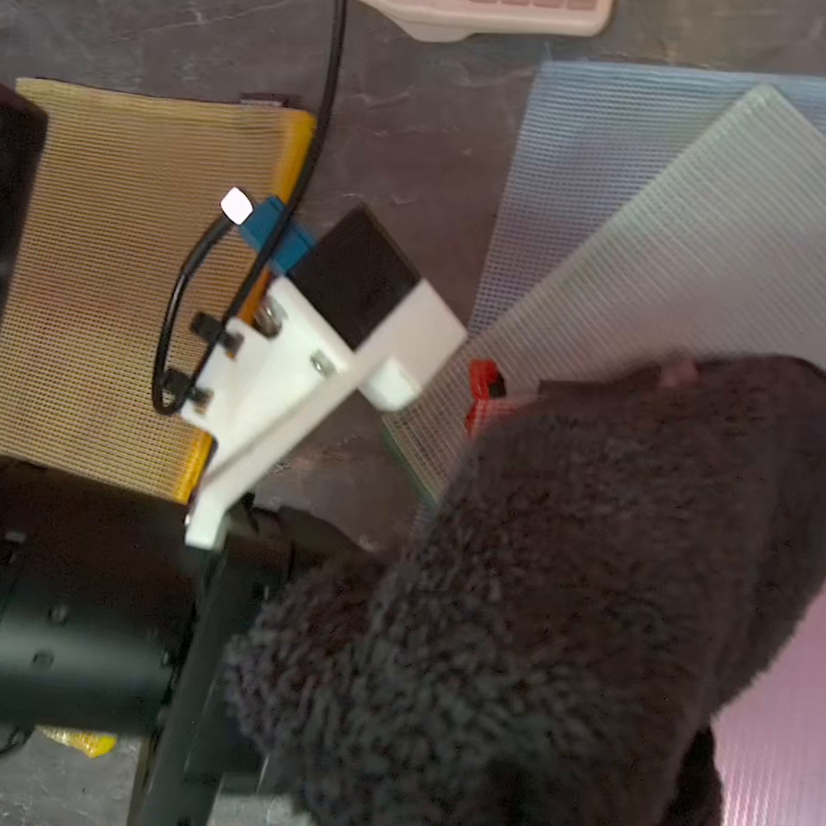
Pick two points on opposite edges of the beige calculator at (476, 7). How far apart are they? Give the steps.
Actual span ≈ 12.5 cm
Edge pixels: (375, 7), (612, 7)
Apparent span = 612 - 375 = 237 px
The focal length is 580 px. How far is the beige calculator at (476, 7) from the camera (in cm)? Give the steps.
Depth = focal length × actual span / apparent span = 580 × 12.5 / 237 = 30.6 cm
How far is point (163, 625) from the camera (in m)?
0.134
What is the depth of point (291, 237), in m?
0.155
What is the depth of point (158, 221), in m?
0.350
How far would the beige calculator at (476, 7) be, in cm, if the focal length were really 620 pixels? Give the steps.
Depth = focal length × actual span / apparent span = 620 × 12.5 / 237 = 32.7 cm
